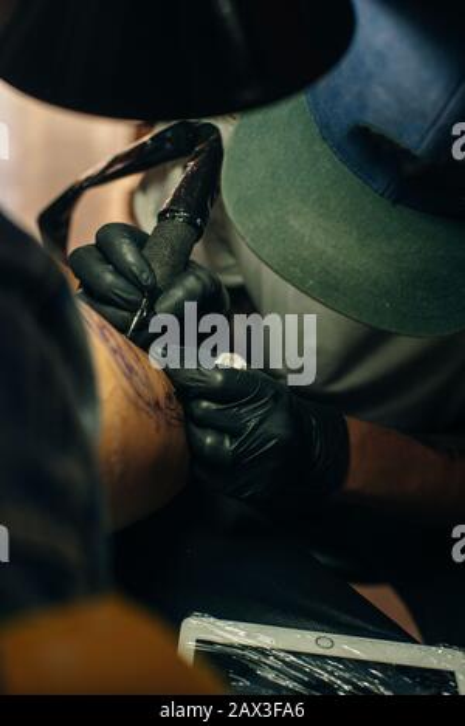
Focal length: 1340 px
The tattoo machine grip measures 1.4 inches across.
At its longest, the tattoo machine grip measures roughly 5.0 inches.
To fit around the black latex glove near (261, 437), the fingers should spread 3.5 inches.
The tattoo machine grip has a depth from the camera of 40.1 inches.
